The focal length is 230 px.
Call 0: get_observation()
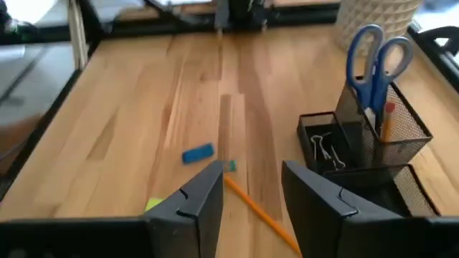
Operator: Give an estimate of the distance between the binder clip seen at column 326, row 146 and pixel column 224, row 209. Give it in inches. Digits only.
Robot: 6.6
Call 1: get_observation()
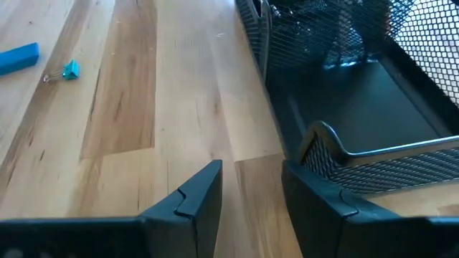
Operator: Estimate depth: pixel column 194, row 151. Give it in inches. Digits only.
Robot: 5.2
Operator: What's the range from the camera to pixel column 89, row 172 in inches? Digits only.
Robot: 5.0
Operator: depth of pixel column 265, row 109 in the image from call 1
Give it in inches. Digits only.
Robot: 5.8
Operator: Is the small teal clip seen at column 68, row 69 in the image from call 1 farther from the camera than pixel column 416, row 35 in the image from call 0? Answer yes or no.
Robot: No
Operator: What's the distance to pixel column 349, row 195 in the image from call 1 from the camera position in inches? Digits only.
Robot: 2.8
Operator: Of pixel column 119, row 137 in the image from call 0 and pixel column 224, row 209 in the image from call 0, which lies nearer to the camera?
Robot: pixel column 224, row 209 in the image from call 0
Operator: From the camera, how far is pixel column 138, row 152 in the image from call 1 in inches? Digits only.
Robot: 5.2
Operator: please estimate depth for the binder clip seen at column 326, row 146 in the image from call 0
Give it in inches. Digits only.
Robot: 13.0
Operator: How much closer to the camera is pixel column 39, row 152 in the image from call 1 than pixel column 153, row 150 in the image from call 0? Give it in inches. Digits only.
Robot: 9.0
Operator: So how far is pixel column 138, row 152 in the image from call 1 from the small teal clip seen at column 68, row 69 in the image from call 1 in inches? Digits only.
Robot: 3.8
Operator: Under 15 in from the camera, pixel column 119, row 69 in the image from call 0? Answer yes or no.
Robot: No
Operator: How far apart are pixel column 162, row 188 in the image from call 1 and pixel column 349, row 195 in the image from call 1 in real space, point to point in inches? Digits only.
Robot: 3.5
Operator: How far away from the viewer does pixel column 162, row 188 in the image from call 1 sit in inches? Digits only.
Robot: 4.7
